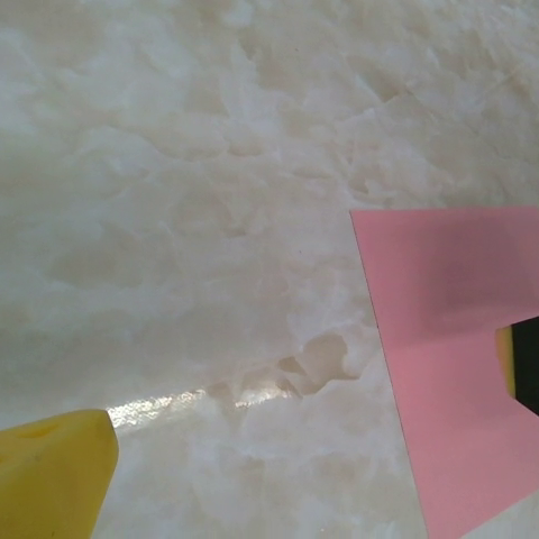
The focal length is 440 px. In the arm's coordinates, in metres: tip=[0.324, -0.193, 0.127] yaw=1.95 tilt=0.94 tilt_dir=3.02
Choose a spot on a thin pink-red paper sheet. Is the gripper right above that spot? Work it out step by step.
Thin pink-red paper sheet: at (455, 275)
Spot straight below the gripper: (187, 428)
Gap right in the image ≈ 0.161 m
Gap up in the image ≈ 0.095 m
Image right, in the arm's axes = (cos(yaw), sin(yaw)) = (cos(1.95), sin(1.95)) = (-0.370, 0.929)
Image up, in the arm's axes = (-sin(yaw), cos(yaw)) = (-0.929, -0.370)
Move = gap right × image right + gap up × image up = 0.161 × (-0.370, 0.929) + 0.095 × (-0.929, -0.370) = (-0.148, 0.114) m
New position = tip + move = (0.324, -0.193) + (-0.148, 0.114) = (0.176, -0.079) m
Distance to move = √((-0.148)² + 0.114²) = 0.187 m
Lined up (within 0.02 m)? 0.187 ≥ 0.02, so no
